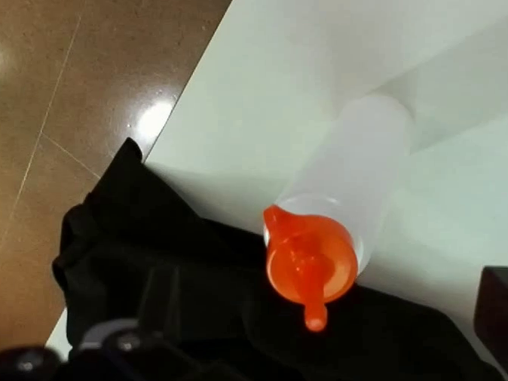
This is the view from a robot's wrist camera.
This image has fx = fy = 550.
Of the lid at [314, 253] and the bottle at [364, 159], which lies nearer to the camera? Going with the lid.
open gripper how much for the lid at [314, 253]? No need to be exact. About 0.04 m.
